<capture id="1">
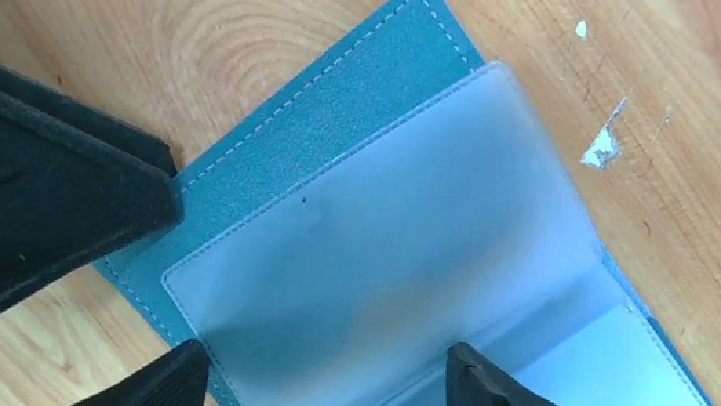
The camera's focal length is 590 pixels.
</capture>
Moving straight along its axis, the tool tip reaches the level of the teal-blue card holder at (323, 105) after 4.3 cm.
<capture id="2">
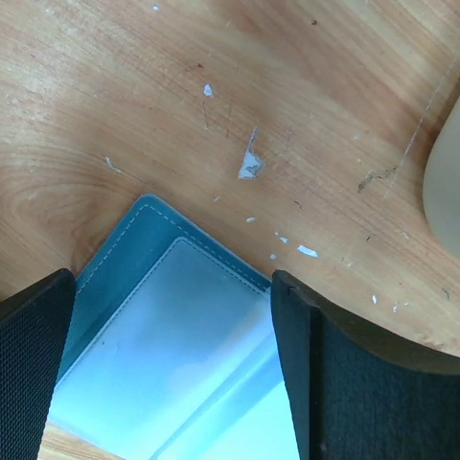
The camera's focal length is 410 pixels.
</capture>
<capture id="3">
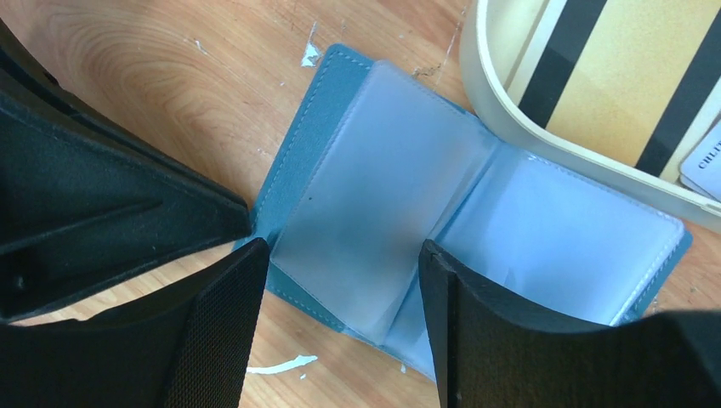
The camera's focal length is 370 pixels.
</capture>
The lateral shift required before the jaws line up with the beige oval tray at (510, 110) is 5.0 cm right.
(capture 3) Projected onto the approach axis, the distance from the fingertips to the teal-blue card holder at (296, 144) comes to 3.4 cm.
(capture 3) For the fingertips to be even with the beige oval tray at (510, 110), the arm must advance 0.6 cm.
